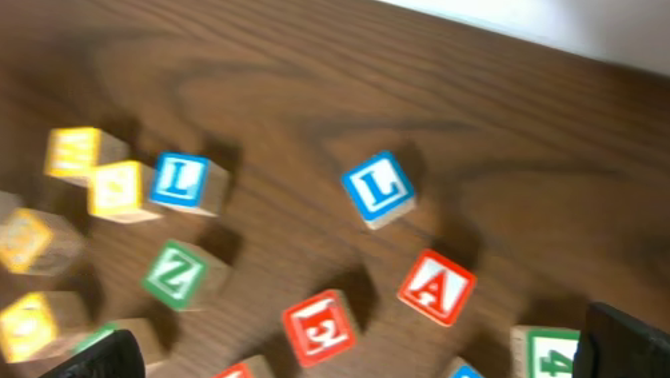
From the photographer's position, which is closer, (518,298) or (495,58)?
(518,298)

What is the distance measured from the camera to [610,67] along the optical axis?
0.255m

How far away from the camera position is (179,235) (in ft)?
0.910

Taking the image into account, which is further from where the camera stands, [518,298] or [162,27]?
[162,27]

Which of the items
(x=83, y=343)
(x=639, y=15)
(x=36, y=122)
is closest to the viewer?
(x=639, y=15)

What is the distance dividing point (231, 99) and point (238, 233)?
0.300 ft

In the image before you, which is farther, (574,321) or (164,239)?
(164,239)

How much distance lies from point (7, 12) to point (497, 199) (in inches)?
15.63

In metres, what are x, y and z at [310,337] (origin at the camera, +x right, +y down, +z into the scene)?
(-0.012, 0.075, 0.218)

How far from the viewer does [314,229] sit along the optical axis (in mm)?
263

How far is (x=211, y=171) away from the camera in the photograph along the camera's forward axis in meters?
0.257

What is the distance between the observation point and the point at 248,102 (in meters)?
0.292

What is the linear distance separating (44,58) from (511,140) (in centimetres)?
34.1

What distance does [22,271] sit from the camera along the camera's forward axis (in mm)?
258

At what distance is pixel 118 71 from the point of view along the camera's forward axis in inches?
12.47

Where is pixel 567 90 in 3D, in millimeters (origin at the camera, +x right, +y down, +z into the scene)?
(140, -59, 256)

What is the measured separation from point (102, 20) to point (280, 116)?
16.8 centimetres

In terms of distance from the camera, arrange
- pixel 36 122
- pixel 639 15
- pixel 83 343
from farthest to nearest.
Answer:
pixel 36 122 > pixel 83 343 > pixel 639 15

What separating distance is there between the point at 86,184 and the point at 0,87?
12.5 centimetres

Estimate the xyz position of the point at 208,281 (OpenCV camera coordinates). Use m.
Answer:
(-0.071, 0.052, 0.246)

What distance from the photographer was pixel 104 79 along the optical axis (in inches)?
12.49

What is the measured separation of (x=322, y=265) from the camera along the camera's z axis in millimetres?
257
